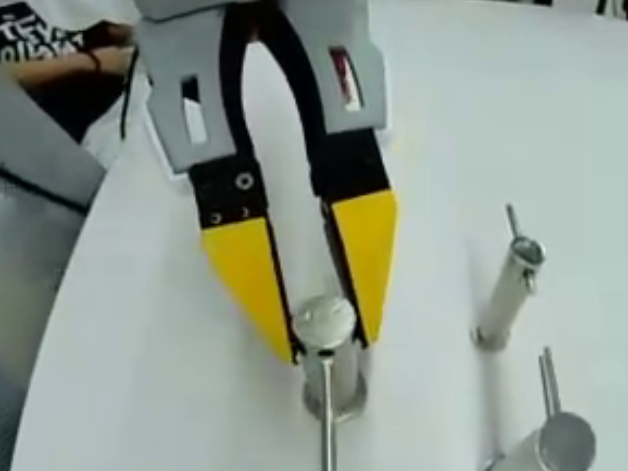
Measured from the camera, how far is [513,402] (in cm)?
17.4

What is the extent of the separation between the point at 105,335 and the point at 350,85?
0.170 metres

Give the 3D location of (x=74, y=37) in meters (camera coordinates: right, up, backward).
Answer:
(-0.494, 0.433, -0.816)

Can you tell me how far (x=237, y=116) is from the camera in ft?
0.509

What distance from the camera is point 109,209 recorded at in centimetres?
27.9

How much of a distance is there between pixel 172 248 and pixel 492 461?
0.640ft

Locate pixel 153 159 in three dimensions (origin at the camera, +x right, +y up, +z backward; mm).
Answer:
(-112, 56, -308)

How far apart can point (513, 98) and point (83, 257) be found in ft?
1.040

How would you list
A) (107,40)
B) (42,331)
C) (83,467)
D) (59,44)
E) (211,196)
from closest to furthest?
(211,196), (83,467), (42,331), (59,44), (107,40)

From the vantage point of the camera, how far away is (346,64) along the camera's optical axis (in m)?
0.153

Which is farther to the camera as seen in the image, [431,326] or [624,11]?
[624,11]

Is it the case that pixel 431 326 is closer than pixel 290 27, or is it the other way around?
pixel 290 27

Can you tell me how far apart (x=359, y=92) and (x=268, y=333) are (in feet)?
0.277

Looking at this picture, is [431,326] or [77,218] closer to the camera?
[431,326]

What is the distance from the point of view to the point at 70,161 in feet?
0.934

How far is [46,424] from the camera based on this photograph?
0.611 feet

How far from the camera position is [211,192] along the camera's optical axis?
0.459 ft

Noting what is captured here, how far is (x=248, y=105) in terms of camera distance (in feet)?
1.105

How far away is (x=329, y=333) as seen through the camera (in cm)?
13.3

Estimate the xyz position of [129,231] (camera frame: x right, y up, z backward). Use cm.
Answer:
(-11.1, 0.5, -26.4)

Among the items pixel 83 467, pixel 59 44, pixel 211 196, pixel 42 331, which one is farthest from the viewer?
pixel 59 44

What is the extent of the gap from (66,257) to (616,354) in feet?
1.078

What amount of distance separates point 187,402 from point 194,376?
13mm
